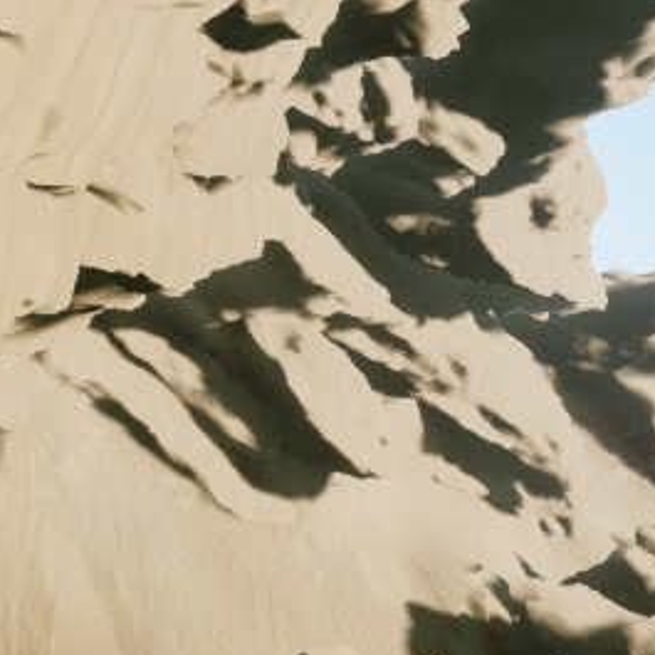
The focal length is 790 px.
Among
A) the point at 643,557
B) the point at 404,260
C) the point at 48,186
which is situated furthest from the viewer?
the point at 404,260

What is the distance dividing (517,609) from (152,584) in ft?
54.8

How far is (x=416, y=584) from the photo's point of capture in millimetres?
42209

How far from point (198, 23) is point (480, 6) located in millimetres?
30714

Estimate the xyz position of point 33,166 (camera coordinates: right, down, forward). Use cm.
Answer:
(-490, -262, 1246)

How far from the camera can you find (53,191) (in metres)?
13.7

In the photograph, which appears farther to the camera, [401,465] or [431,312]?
[431,312]

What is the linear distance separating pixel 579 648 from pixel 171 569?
16.6 m

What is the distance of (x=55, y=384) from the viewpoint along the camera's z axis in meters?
34.9

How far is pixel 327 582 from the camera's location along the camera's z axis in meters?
37.8

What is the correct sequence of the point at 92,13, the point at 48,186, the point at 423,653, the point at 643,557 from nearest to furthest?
the point at 92,13
the point at 48,186
the point at 423,653
the point at 643,557

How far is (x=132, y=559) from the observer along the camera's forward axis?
105 feet

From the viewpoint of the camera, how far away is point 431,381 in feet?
180

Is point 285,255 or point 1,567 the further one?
point 285,255

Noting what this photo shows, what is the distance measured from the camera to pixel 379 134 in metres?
39.7

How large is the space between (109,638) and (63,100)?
22.6 meters

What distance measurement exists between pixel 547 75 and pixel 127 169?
36.5m

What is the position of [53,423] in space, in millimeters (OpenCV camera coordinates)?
(-11710, 4132, 33711)

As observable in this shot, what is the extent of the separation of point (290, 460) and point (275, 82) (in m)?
22.6

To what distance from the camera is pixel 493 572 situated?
45.6 m

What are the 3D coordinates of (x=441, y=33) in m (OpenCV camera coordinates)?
(3.81, -9.84, 26.45)

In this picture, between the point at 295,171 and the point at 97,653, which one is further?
the point at 295,171

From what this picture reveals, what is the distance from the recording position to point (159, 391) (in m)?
38.9
